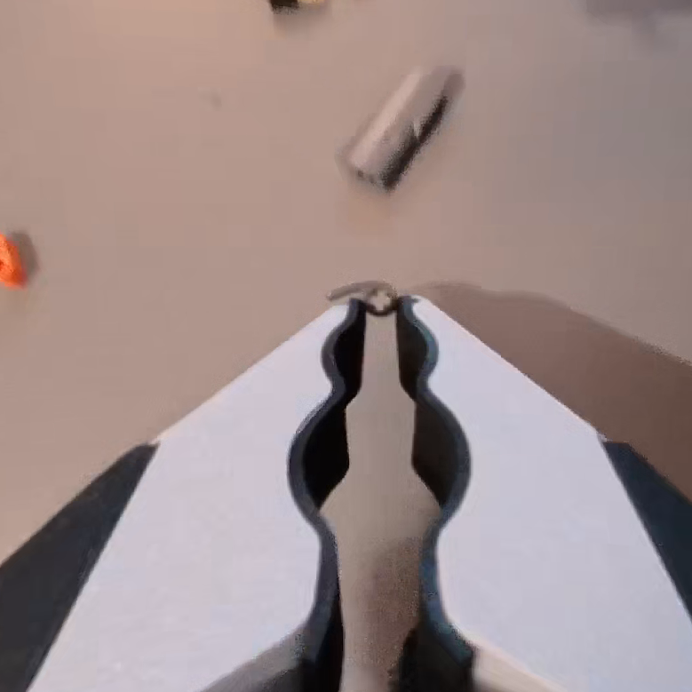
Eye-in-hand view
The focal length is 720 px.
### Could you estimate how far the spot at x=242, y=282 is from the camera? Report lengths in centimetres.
Maybe 20 cm.

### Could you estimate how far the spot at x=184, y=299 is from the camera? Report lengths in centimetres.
Maybe 20 cm.

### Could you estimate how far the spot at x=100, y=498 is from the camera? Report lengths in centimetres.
Maybe 9 cm.

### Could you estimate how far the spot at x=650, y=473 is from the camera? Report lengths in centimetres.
Maybe 9 cm.

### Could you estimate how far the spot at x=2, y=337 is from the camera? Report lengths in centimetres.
Maybe 20 cm.

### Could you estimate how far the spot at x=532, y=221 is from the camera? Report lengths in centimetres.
Maybe 19 cm.

